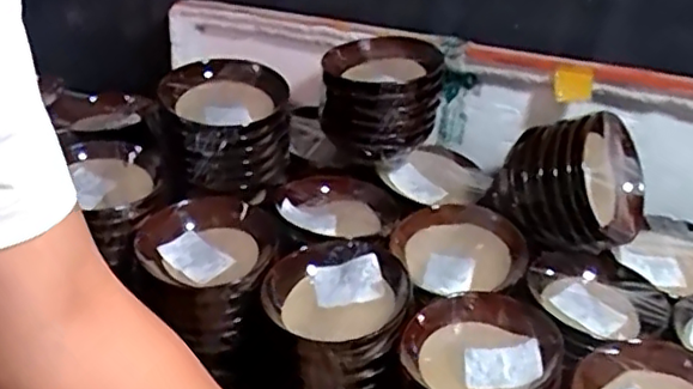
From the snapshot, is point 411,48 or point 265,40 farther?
point 265,40

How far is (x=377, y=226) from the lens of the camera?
2.683 feet

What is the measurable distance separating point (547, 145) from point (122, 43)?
0.71m

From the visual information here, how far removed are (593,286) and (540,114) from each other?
234 millimetres

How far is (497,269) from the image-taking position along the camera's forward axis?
787 millimetres

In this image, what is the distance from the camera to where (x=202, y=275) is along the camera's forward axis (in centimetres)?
73.9

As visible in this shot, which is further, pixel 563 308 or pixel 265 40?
pixel 265 40

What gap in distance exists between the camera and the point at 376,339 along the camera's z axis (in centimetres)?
66.9

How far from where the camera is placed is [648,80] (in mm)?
831

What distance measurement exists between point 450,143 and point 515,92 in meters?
0.11

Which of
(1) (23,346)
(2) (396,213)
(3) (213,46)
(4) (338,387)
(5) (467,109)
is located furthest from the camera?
(3) (213,46)

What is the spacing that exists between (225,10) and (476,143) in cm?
39.5

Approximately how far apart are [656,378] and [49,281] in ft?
1.70

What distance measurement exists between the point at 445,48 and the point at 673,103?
0.882 ft

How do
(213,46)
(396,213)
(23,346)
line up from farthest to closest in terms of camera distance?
(213,46), (396,213), (23,346)

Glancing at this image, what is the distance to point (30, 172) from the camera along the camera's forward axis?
1.158ft

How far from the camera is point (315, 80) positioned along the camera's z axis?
3.125 feet

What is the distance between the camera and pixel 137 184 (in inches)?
32.23

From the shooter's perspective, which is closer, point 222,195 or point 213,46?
point 222,195

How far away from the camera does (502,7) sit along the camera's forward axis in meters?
0.93

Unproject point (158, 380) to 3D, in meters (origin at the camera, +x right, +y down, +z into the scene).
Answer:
(-0.097, 0.096, 0.378)

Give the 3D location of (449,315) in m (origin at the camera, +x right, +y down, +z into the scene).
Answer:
(0.098, 0.115, 0.691)

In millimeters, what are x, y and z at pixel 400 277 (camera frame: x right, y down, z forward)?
(53, 81, 714)
